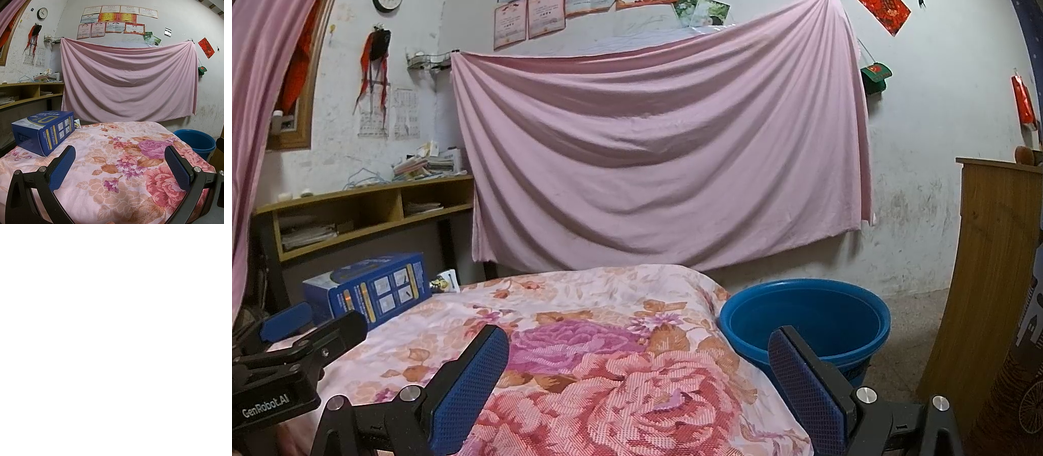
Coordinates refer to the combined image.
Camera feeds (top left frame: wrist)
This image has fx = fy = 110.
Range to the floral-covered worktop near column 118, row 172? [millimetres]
About 181 millimetres from the camera.
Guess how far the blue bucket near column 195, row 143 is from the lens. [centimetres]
Around 48.8 centimetres.
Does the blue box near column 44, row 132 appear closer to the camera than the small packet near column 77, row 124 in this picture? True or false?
true
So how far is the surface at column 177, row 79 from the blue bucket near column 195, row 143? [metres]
~0.949 metres
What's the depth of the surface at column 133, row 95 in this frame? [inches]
It's 48.7 inches away.
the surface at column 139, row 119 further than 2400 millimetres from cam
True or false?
false
